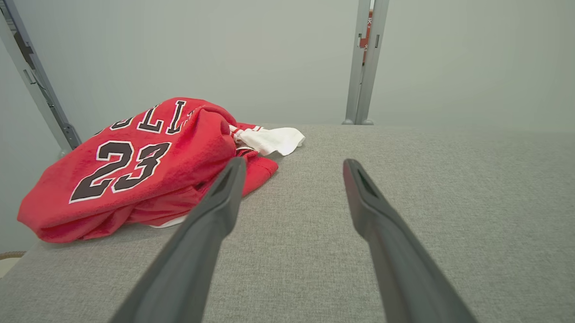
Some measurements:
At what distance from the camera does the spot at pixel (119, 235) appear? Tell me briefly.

Close to 9.7 in.

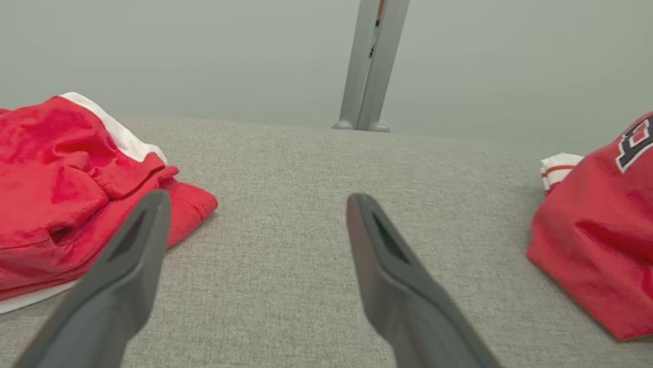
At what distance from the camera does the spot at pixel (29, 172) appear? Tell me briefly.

Close to 9.6 in.

